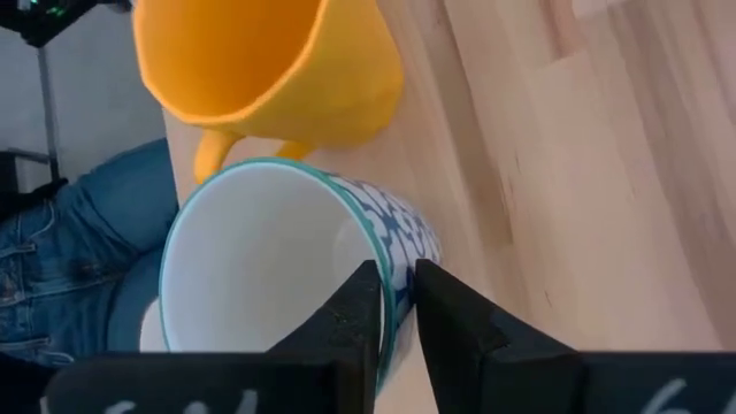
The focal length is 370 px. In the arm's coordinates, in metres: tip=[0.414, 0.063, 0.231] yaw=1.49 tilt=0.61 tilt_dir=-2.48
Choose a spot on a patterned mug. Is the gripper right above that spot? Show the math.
Patterned mug: pixel (286, 270)
Spot straight below the gripper: (401, 272)
Gap right in the picture ≈ -0.062 m
Gap up in the picture ≈ -0.004 m
Picture right, in the arm's axes = (cos(yaw), sin(yaw)) = (cos(1.49), sin(1.49)) = (0.081, 0.997)
Picture up, in the arm's axes = (-sin(yaw), cos(yaw)) = (-0.997, 0.081)
Move = gap right · picture right + gap up · picture up = -0.062 · (0.081, 0.997) + (-0.004) · (-0.997, 0.081) = (-0.001, -0.062) m
Goal = tip + move = (0.414, 0.063) + (-0.001, -0.062) = (0.413, 0.001) m
Distance to move = √((-0.001)² + (-0.062)²) = 0.062 m
Lined up (within 0.02 m)? 0.062 ≥ 0.02, so no
